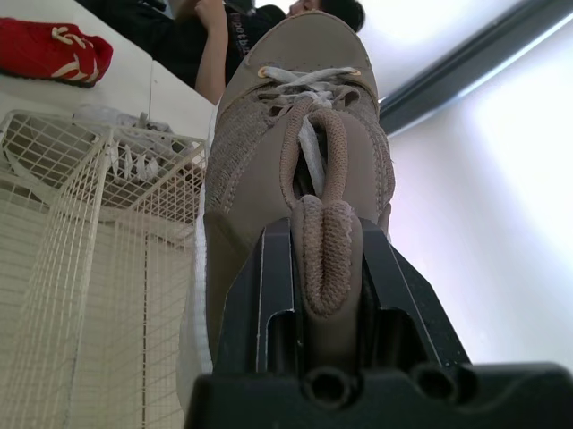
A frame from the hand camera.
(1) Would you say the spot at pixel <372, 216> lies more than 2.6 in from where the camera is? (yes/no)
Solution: Yes
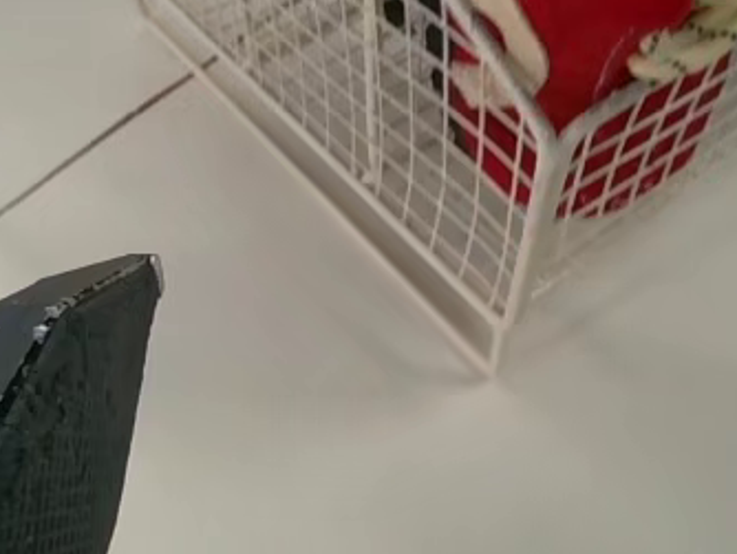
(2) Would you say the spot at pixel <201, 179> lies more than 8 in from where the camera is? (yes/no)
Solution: Yes
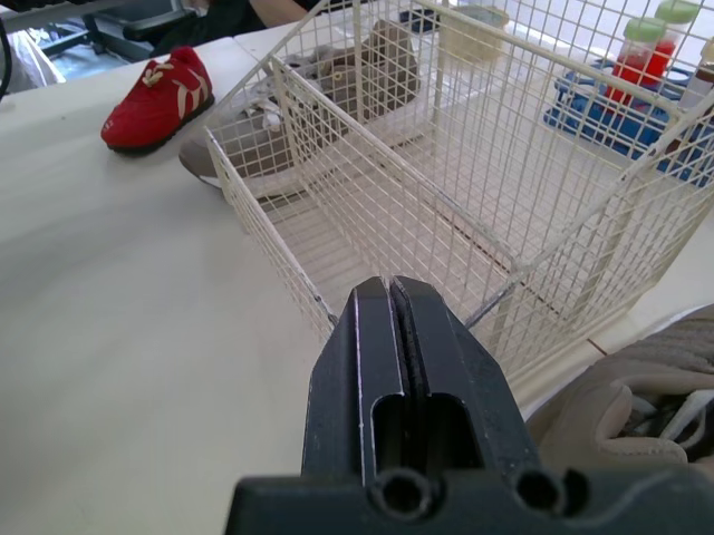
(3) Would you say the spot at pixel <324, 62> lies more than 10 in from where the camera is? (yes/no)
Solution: Yes
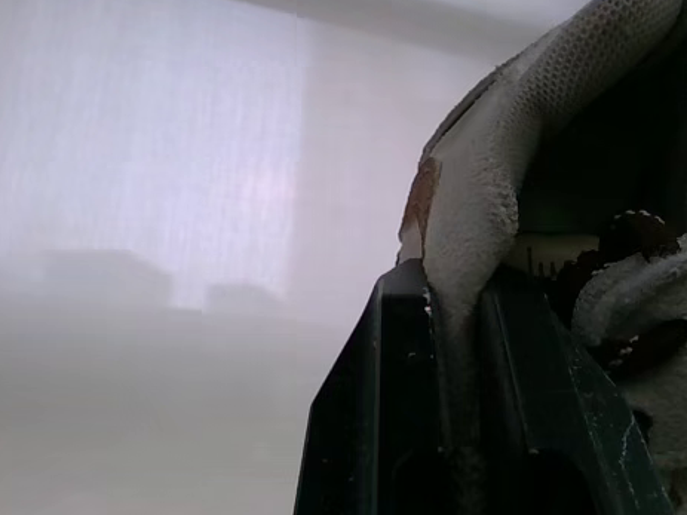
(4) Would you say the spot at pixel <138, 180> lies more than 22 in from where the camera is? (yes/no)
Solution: Yes
